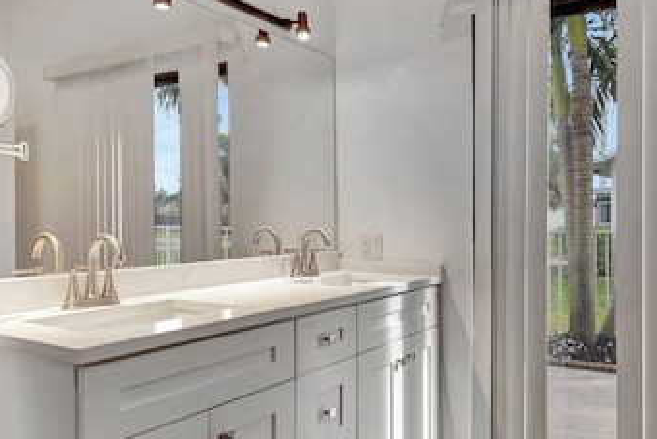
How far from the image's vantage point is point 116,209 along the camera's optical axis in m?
2.02

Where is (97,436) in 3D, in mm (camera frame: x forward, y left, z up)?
(1244, 453, -434)

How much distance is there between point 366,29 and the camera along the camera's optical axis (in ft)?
9.42

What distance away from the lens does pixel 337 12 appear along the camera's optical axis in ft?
9.76

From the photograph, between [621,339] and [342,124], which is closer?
[621,339]

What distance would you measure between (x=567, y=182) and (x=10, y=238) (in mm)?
1853

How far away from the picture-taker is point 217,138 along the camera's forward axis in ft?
7.80

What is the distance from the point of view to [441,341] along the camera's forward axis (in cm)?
251

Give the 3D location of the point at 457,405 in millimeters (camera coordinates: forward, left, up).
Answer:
(2462, -543, -784)

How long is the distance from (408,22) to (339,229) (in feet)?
3.12

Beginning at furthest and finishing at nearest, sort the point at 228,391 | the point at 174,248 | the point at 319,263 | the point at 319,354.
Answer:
the point at 319,263 > the point at 174,248 > the point at 319,354 > the point at 228,391

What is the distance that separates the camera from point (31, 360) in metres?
1.32

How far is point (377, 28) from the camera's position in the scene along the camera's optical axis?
111 inches

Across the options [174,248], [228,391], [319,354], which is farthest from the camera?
[174,248]

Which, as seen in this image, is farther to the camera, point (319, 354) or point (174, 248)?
point (174, 248)

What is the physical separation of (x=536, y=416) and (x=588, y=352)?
1.05ft

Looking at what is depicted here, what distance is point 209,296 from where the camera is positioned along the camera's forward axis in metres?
2.10

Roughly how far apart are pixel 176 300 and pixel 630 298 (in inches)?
58.5

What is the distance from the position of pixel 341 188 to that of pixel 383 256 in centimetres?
39

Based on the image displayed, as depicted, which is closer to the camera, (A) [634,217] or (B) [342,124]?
(A) [634,217]

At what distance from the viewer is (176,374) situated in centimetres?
142

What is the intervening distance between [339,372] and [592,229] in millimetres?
1105

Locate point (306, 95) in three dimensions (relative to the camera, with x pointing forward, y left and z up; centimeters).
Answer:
(279, 8, 53)
